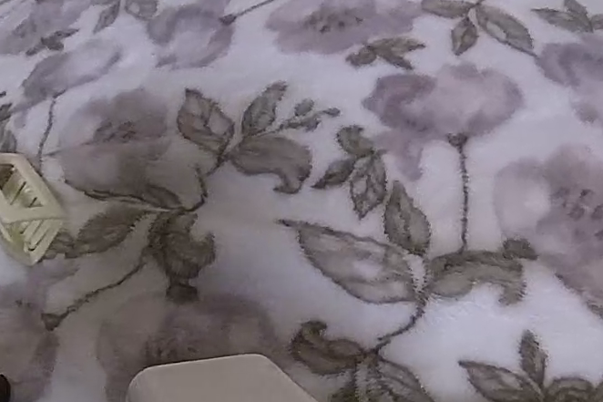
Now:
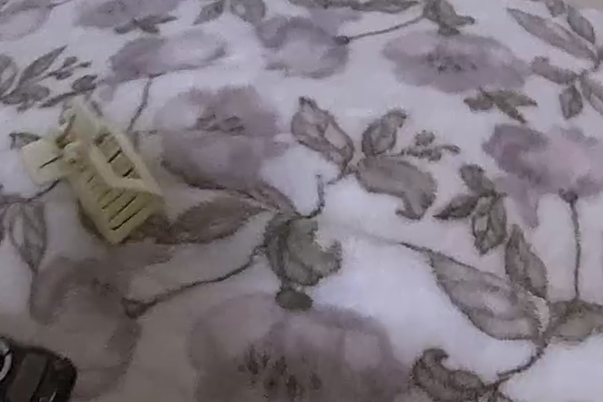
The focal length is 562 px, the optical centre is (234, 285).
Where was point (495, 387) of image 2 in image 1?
[376, 352]
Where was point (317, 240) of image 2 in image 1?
[192, 234]
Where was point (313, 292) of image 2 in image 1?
[196, 283]
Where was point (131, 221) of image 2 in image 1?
[43, 242]
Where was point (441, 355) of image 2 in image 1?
[319, 327]
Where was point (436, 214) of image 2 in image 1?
[314, 185]
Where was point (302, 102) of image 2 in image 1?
[188, 94]
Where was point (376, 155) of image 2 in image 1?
[254, 135]
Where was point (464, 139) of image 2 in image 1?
[344, 100]
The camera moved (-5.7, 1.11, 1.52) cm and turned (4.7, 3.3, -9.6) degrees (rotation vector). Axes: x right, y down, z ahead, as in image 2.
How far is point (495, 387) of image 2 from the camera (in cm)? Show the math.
Same point in image 1: (376, 352)
Lens distortion: too large to triangulate
Estimated depth ≈ 17.5 cm
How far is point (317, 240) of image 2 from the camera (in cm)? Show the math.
Same point in image 1: (192, 234)
Lens distortion: small
With the camera's turn undone = (192, 234) rotated by (-4.7, -3.3, 9.6) degrees = (165, 271)
Parallax in x = 165 - 317 = -152 px
Pixels from centre = 165 - 234 = -69 px
Depth = (focal length × move right - pixels from centre × move ahead) / parallax = (562 × (-5.7) - (-69) × 1.52) / (-152) = (-3203.4 - (-104.88)) / (-152) = -3098.52 / (-152) = 20.4 cm
